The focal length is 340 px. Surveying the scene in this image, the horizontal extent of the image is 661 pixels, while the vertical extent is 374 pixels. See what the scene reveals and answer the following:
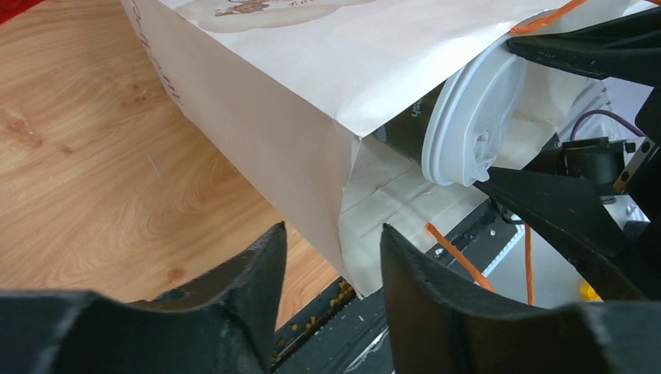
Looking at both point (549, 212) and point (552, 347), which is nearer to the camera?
point (552, 347)

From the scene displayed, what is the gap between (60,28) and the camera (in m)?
0.281

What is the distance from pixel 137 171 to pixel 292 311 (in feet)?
0.697

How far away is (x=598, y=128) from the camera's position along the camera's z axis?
657mm

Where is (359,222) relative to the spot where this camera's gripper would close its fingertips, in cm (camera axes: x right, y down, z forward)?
(1.6, 0.3, 6.3)

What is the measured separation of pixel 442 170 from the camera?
0.182 metres

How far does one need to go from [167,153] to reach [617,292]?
345mm

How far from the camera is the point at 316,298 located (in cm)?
39.6

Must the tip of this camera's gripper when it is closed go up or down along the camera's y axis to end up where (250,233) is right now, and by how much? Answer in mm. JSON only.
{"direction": "down", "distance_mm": 28}

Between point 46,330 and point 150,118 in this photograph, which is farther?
point 150,118

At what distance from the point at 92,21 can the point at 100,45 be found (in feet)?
0.069

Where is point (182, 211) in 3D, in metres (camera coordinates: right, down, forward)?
(-0.149, 0.021, 0.324)

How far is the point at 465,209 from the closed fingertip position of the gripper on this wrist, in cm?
11.4

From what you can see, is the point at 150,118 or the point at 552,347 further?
the point at 150,118

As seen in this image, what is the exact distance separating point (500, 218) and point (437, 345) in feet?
1.682

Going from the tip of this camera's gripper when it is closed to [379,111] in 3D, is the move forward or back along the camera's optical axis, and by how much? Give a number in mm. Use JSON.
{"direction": "back", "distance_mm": 45}

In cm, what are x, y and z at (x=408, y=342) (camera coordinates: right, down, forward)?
(2.0, 4.2, 9.2)

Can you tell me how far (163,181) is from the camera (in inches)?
12.45

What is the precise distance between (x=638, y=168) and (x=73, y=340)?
0.246 meters

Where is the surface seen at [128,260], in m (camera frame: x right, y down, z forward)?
(-0.189, 0.064, 0.303)

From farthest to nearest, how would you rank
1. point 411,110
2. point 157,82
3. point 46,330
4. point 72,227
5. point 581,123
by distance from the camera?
point 581,123
point 157,82
point 72,227
point 411,110
point 46,330

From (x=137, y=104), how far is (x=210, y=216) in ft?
0.406

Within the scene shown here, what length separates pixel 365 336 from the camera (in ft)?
1.360

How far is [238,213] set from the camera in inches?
13.68

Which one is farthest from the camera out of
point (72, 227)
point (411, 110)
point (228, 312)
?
point (72, 227)

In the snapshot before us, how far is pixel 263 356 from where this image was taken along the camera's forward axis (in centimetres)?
9.8

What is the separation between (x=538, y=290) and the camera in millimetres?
572
